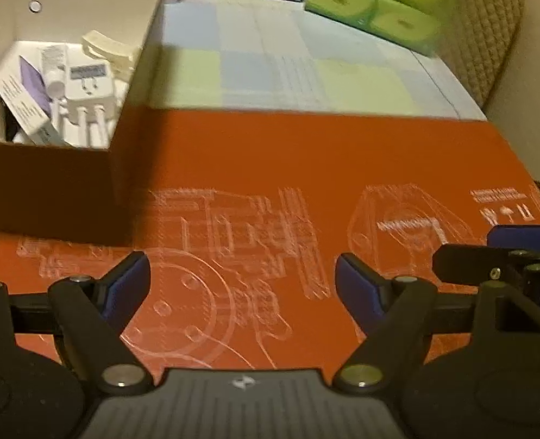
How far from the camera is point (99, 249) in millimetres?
335

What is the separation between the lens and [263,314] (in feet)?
1.091

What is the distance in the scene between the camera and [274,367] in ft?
1.003

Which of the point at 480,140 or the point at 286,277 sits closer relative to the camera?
the point at 286,277

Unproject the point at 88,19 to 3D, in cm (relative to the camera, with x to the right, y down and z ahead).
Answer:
(-25.7, -27.8, 48.1)

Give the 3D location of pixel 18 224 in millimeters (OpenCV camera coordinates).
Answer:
(-218, 11, 307)

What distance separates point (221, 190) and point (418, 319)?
339 millimetres

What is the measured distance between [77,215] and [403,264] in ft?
0.999

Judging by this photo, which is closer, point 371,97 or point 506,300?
point 506,300

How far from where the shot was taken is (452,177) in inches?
19.31

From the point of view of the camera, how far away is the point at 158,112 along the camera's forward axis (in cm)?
46.3

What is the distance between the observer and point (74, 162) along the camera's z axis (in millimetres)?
254

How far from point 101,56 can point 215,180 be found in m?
0.239

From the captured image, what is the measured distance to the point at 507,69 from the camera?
1.010 meters

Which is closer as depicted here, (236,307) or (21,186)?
(21,186)

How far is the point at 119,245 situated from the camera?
0.340 metres

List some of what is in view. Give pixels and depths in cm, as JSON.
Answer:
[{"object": "purple-and-white carton", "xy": [25, 101], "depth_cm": 33.5}, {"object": "white timer plug", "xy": [87, 87], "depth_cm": 40.8}, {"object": "brown box", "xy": [0, 190], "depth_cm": 27.1}, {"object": "small white tube", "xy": [55, 71], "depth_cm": 43.2}, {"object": "bare orange mat", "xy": [310, 169], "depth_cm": 45.2}]

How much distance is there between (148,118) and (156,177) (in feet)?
0.313
